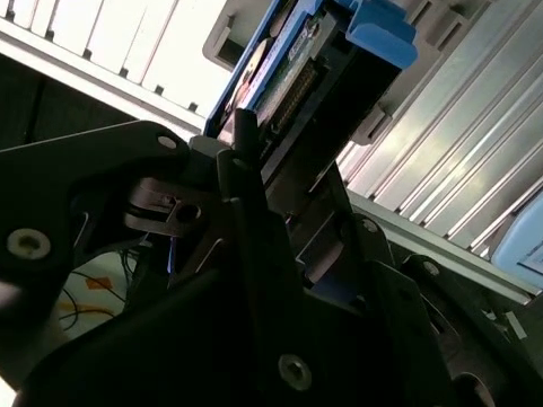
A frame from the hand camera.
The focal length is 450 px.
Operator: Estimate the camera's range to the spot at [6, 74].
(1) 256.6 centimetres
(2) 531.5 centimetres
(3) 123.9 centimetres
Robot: (3)
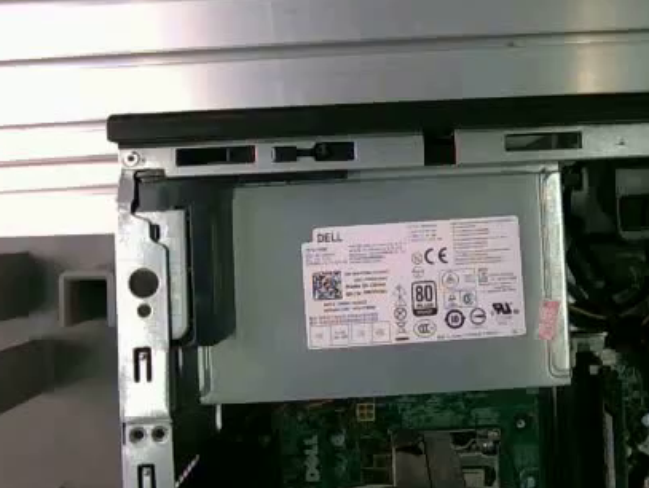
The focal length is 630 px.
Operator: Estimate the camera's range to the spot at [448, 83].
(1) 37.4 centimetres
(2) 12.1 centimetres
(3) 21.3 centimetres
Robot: (1)
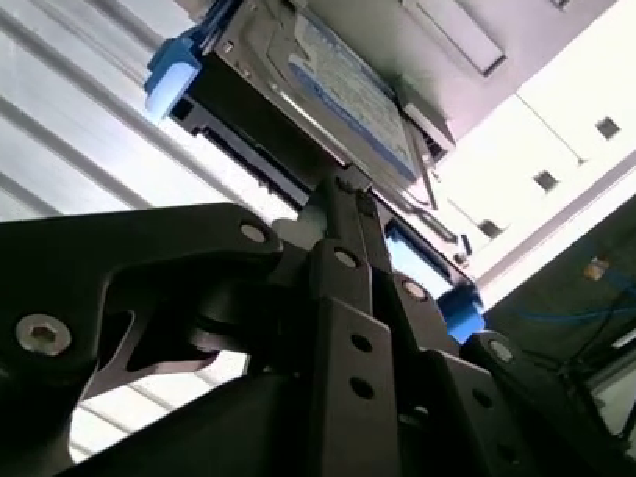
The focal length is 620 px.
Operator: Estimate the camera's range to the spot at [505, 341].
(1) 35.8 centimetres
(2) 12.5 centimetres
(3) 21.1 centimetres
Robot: (2)
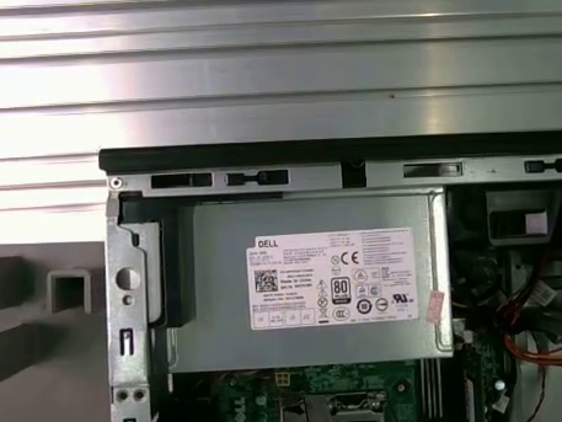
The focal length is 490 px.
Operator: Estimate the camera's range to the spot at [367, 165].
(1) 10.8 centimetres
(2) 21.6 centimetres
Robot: (2)
